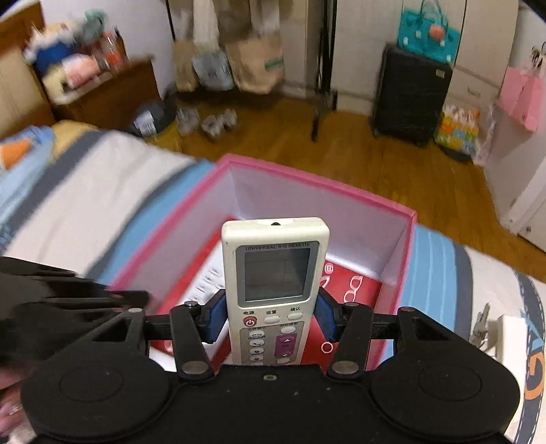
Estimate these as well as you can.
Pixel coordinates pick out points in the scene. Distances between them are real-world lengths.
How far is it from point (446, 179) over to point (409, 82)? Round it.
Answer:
About 52cm
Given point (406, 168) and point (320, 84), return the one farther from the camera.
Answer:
Point (320, 84)
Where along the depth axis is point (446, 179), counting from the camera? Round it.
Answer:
About 105cm
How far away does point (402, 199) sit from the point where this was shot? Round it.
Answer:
About 97cm
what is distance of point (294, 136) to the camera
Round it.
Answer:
About 122cm
